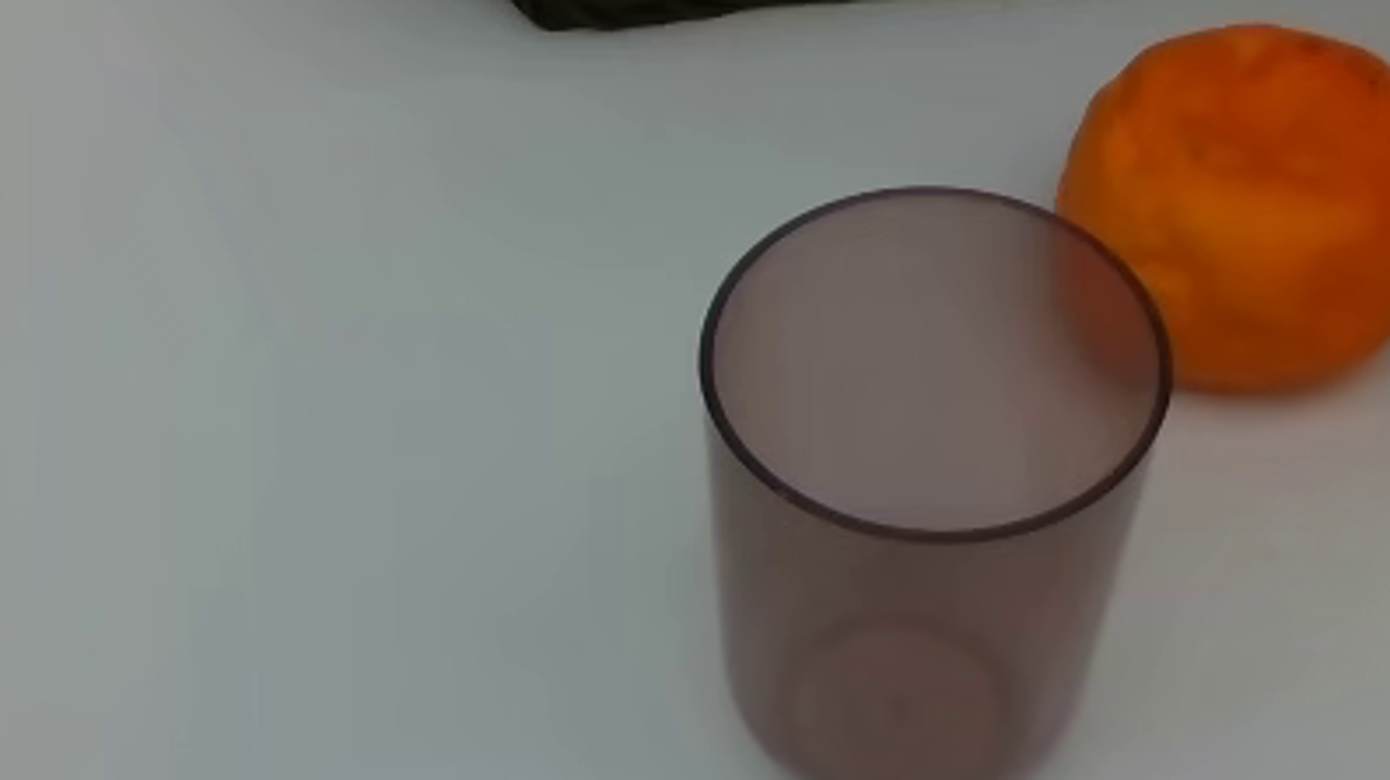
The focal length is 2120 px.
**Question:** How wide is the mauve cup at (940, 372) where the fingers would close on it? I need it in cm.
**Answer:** 6.6

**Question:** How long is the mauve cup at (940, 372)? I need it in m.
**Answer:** 0.109

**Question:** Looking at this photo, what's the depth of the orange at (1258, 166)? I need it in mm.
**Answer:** 416

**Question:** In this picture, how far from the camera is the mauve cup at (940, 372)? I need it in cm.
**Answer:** 37.7

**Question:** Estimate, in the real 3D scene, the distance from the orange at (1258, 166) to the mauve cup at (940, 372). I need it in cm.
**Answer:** 9.0

